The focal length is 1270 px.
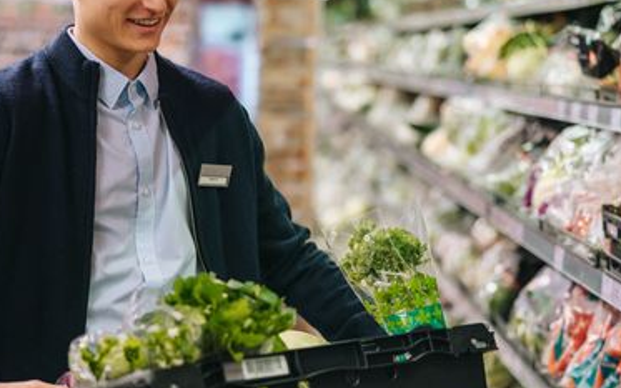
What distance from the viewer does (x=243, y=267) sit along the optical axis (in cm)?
218

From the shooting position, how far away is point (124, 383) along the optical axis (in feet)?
5.08

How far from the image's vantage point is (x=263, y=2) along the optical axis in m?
9.32

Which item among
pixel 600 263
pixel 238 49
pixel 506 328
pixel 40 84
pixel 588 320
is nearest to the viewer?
pixel 40 84

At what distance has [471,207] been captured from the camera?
3936 millimetres

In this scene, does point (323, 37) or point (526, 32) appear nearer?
point (526, 32)

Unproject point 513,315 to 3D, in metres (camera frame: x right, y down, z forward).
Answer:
(0.57, 0.34, 3.59)

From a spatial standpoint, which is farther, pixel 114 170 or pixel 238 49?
pixel 238 49

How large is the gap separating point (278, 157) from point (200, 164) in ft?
24.1

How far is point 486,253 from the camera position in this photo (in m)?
4.25

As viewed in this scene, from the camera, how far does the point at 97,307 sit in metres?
2.03

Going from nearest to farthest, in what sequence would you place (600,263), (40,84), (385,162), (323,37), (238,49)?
1. (40,84)
2. (600,263)
3. (385,162)
4. (323,37)
5. (238,49)

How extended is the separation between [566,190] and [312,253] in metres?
1.09

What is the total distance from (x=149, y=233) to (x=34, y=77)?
32 cm

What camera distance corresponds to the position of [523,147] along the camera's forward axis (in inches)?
157

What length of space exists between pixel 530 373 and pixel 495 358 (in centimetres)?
98

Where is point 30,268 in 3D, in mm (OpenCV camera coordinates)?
(-440, 118, 1992)

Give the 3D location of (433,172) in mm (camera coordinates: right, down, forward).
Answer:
(453, -80, 4694)

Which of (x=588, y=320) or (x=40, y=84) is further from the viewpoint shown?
(x=588, y=320)

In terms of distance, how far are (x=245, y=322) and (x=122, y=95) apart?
25.0 inches

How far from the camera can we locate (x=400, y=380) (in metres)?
1.77

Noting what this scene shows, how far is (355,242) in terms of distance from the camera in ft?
7.45

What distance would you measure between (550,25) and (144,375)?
326 cm
